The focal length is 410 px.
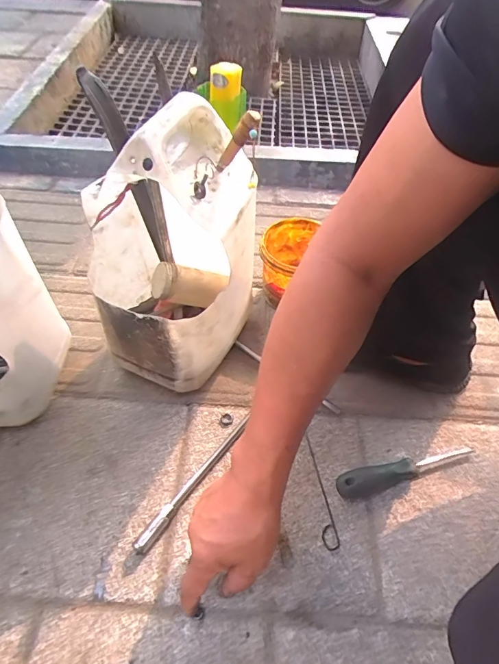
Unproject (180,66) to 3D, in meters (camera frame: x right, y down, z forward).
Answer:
(-0.238, -0.918, 1.406)

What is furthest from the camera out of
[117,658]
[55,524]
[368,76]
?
[368,76]

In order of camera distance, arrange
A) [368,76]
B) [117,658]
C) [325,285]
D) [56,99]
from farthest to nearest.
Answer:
[368,76] > [56,99] > [117,658] > [325,285]

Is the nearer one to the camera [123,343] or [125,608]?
[125,608]

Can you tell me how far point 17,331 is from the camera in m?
0.492

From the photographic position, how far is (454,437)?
582mm

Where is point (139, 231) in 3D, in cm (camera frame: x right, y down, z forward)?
(-16.6, -15.1, 61.3)

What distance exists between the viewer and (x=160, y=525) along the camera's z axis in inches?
19.14

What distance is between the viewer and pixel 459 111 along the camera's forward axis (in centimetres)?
23.6

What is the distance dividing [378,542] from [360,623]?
0.289ft

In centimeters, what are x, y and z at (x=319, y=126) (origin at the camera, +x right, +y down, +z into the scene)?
(21.8, -63.9, 126.2)

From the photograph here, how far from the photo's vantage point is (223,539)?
389 millimetres

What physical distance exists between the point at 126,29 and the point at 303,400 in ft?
5.703

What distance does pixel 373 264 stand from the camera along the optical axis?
328 mm

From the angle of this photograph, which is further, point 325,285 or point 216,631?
point 216,631

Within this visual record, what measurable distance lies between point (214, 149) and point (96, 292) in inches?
9.78

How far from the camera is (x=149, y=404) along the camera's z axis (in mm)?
593

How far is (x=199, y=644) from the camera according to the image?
1.406ft

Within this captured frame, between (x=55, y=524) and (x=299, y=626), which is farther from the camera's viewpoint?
(x=55, y=524)

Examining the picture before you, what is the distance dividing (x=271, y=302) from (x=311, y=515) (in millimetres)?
352

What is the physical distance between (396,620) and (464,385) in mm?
341

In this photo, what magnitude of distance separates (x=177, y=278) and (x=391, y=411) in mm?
371

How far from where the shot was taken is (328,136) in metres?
1.218
